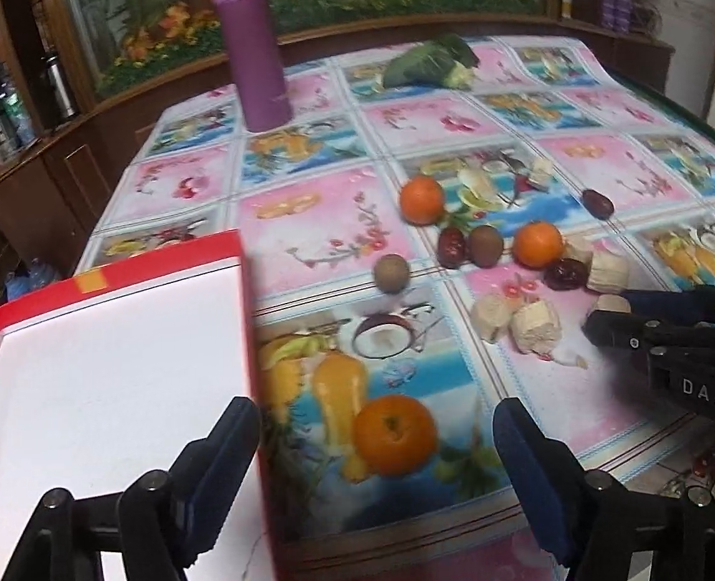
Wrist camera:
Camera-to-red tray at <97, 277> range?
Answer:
about 23.6 cm
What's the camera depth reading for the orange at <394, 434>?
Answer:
about 14.1 cm
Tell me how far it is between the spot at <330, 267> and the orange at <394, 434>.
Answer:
about 13.7 cm
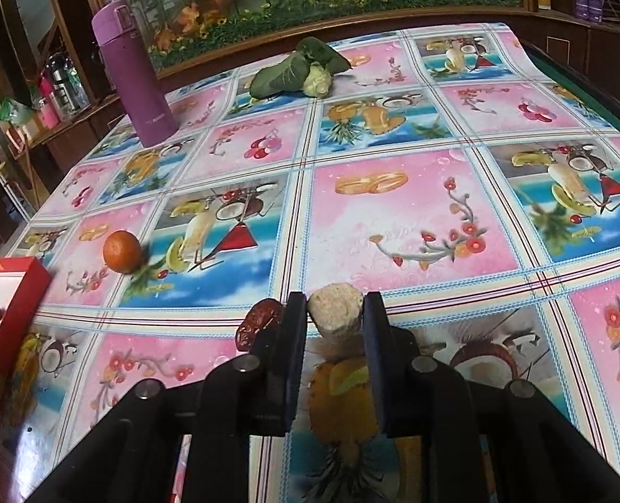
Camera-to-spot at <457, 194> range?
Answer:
about 20.6 cm
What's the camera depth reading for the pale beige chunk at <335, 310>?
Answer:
about 12.3 cm
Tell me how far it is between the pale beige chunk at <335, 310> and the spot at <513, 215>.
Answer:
about 14.0 cm
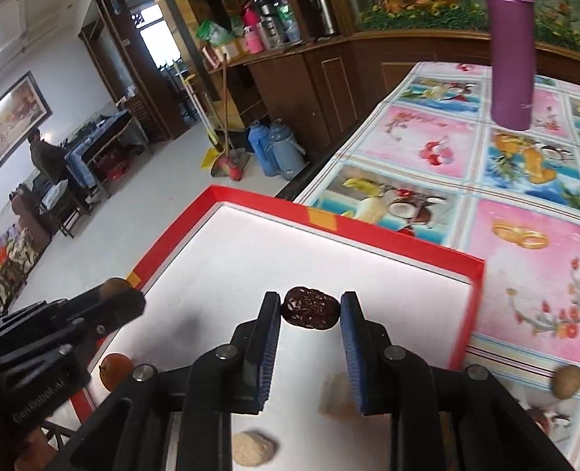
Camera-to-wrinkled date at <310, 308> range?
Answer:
about 11.5 cm
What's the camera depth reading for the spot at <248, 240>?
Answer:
about 25.2 cm
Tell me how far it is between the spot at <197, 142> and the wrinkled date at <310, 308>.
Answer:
about 308.5 cm
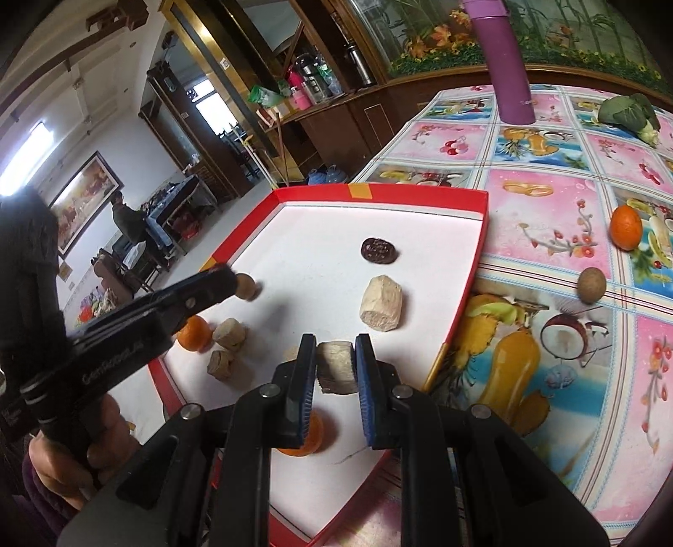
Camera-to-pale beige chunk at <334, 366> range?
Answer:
about 11.7 cm
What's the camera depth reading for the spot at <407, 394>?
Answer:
about 7.6 cm
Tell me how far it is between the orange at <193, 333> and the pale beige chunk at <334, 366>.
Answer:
about 15.7 cm
